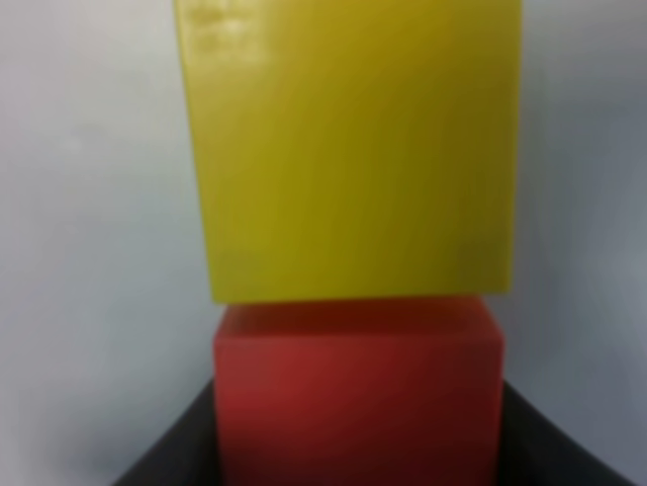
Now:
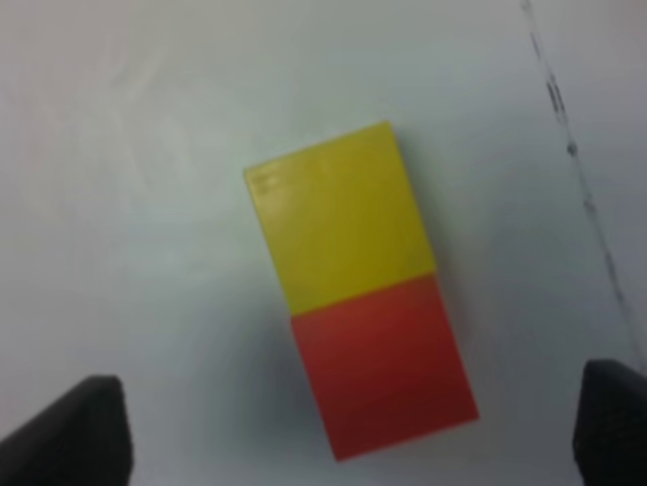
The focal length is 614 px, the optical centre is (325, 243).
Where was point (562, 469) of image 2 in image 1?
out of view
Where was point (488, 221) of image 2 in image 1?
[607, 225]
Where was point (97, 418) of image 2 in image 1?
on the gripper
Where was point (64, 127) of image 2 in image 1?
out of view
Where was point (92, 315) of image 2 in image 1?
out of view
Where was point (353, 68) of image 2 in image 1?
out of view
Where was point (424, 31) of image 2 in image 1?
out of view
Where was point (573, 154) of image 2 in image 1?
out of view
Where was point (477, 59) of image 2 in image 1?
out of view
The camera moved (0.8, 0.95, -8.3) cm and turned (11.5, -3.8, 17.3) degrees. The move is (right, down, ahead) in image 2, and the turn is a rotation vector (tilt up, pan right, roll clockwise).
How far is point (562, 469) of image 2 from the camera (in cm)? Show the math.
In image 1: out of view, so can't triangulate
Depth ≈ 20.0 cm
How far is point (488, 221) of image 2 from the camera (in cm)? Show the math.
In image 1: (607, 225)
Lens distortion: small
With the camera's turn undone = (607, 225) rotated by (-11.5, 3.8, -17.3) degrees = (657, 256)
Disparity in x = 657 − 488 = 169 px
Pixels from centre = 657 − 325 = 332 px
Depth = (focal length × move right − pixels from centre × move ahead) / disparity = (614 × 0.8 − 332 × (-8.3)) / 169 = (491.2 − (-2755.6)) / 169 = 3246.8 / 169 = 19.2 cm
